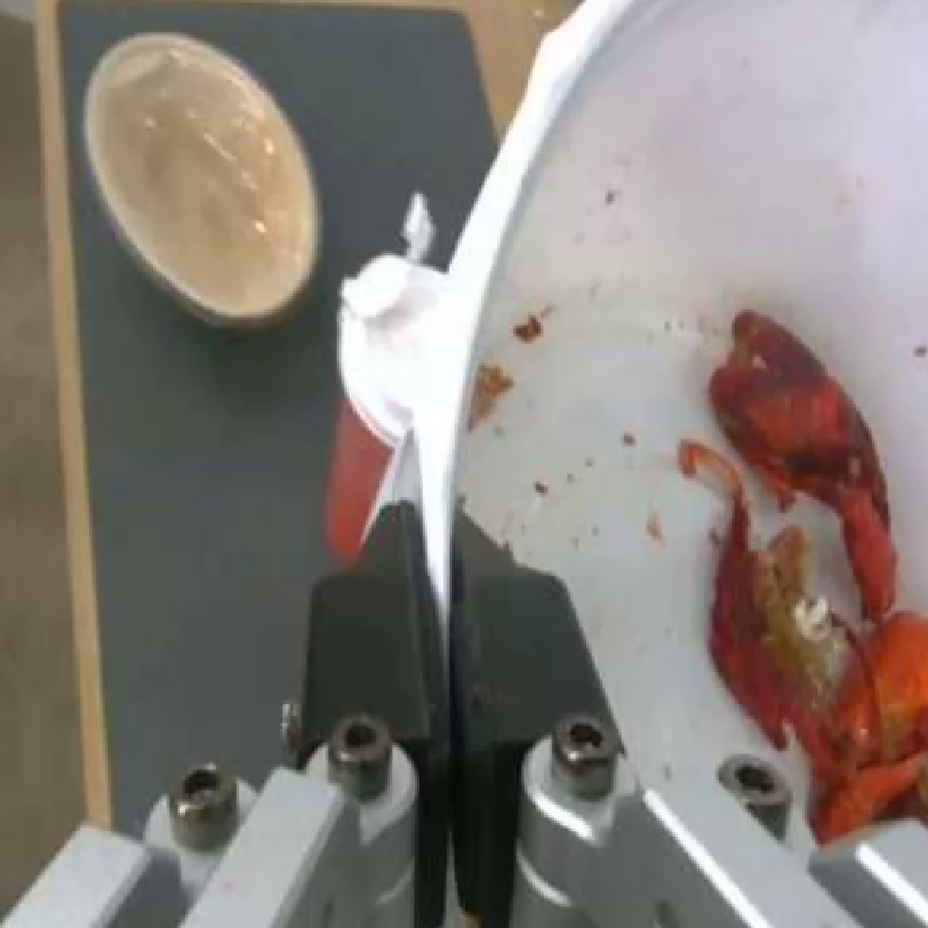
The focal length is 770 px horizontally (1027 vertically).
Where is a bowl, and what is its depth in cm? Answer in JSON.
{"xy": [199, 163], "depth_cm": 62.4}
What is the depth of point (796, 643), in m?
0.210
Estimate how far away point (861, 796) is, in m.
0.201
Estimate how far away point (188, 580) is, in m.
0.561
